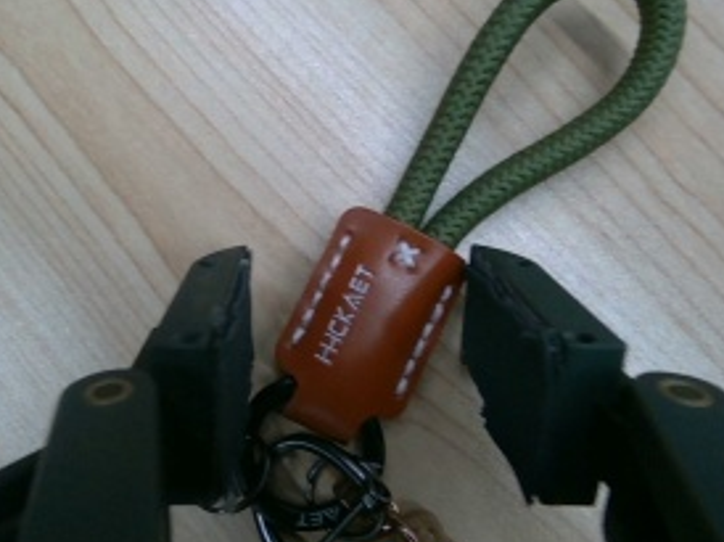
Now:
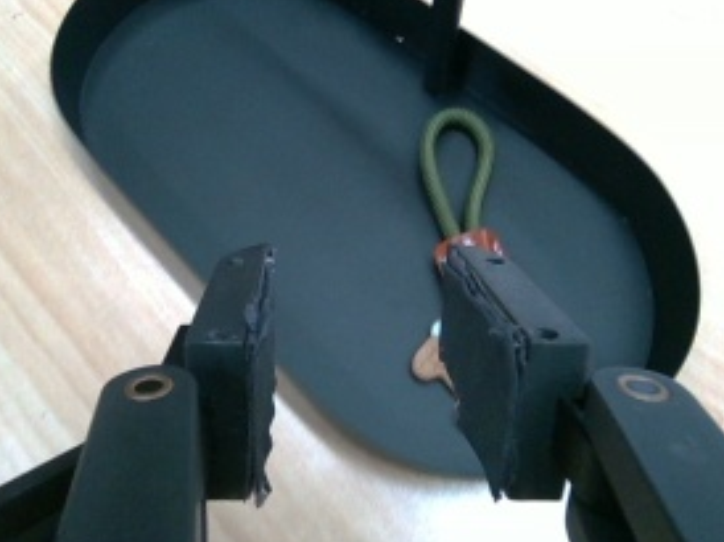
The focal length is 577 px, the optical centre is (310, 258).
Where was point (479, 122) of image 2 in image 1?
out of view
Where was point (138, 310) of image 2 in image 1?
out of view
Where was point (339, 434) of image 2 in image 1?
out of view
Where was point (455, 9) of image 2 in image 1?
out of view
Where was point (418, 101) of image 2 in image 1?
out of view
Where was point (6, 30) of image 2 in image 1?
out of view
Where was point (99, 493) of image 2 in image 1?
on the gripper
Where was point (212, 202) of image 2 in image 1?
out of view
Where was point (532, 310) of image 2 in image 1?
on the gripper
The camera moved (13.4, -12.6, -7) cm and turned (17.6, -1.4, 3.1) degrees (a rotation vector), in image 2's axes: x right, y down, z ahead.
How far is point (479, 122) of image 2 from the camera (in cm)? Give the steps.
In image 1: out of view, so can't triangulate
Depth by eye ≈ 25.6 cm
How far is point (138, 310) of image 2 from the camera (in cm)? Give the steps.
In image 1: out of view, so can't triangulate
Depth by eye ≈ 23.6 cm
